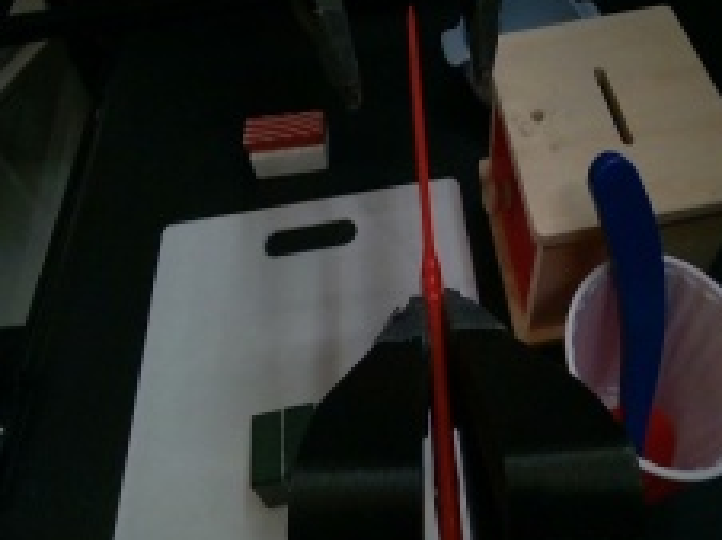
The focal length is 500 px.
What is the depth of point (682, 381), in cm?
30.9
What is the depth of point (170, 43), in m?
0.588
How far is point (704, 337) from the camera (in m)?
0.290
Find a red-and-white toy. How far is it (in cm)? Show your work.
Pixel: (289, 148)
Edge pixels: (244, 149), (326, 139)
Span in the image = sqrt((326 - 244)^2 + (149 - 139)^2) = 83 px
True span: about 7.7 cm
Depth = focal length * true span / span in the image = 500 * 7.7 / 83 = 46.4 cm
